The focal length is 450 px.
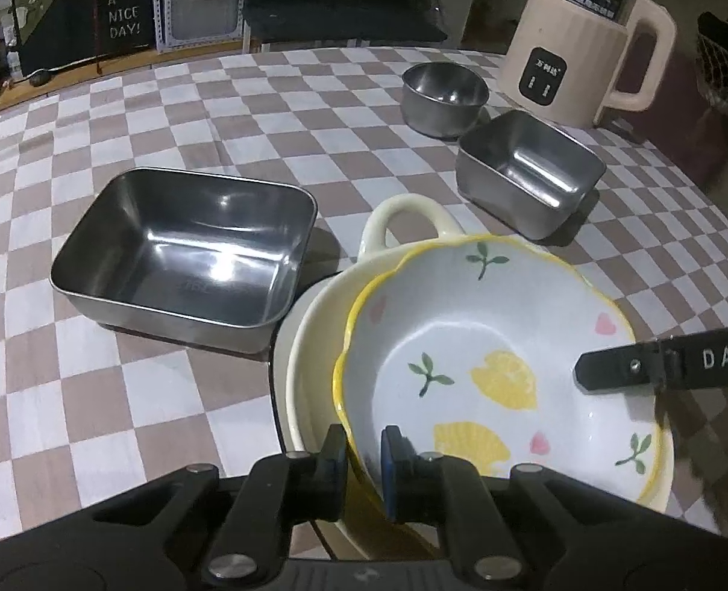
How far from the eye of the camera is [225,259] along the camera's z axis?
0.278m

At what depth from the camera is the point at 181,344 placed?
0.771ft

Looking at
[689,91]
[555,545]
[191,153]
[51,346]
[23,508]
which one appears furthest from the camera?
[689,91]

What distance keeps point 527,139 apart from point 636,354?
29.8 centimetres

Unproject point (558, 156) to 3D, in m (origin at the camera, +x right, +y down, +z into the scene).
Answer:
(0.186, -0.136, 0.390)

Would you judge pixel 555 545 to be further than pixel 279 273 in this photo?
No

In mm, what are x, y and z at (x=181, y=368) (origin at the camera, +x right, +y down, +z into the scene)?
(-98, 38, 225)

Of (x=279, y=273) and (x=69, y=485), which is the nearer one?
(x=69, y=485)

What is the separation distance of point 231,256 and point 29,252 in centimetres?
15.7

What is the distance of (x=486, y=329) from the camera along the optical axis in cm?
21.5

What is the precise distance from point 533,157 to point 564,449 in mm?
308

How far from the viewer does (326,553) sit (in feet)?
0.581

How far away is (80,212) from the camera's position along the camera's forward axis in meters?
0.287

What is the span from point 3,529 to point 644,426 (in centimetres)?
31.7

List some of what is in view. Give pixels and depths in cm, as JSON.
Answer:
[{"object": "lemon bowl", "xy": [493, 350], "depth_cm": 21.1}, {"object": "cream dish", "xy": [319, 314], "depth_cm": 17.3}]

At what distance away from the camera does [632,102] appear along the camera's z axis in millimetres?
451

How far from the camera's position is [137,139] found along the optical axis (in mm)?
351

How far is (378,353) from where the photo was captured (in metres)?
0.189
